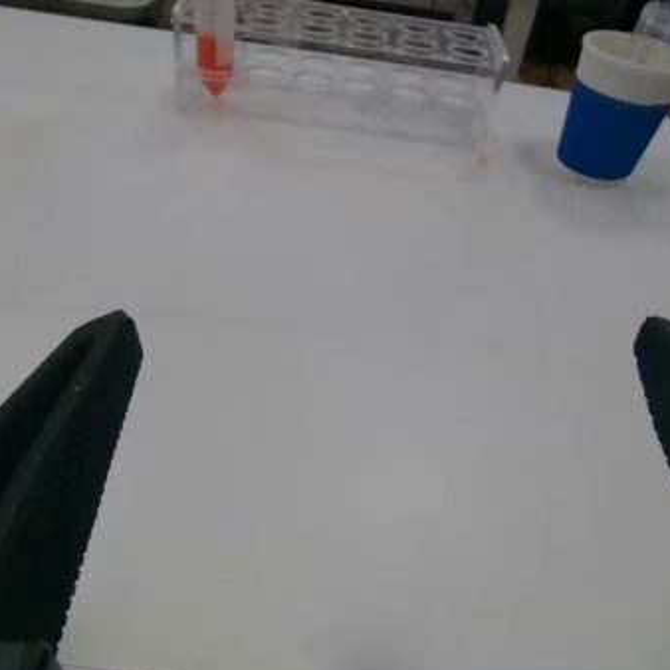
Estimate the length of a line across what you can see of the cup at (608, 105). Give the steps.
Actual size ≈ 6.4 cm
Edge pixels: (572, 97), (662, 118)
Size in the image = √((662 − 572)² + (118 − 97)²) = 92 px
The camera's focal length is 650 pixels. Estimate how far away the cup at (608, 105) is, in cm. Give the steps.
Depth = focal length × actual size ÷ size in the image = 650 × 6.4 ÷ 92 = 45.2 cm
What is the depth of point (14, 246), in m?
0.36
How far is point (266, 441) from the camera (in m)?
0.28
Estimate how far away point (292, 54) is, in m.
0.51
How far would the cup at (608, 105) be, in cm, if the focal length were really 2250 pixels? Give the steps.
Depth = focal length × actual size ÷ size in the image = 2250 × 6.4 ÷ 92 = 156.5 cm
